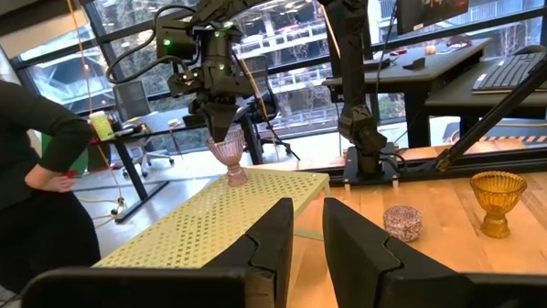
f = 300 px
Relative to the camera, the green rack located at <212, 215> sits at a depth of 46.3 cm.
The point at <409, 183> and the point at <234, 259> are 67.2 cm apart.
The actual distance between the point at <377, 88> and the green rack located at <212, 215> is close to 76.6 cm.
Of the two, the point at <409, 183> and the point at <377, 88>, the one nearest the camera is the point at <409, 183>.
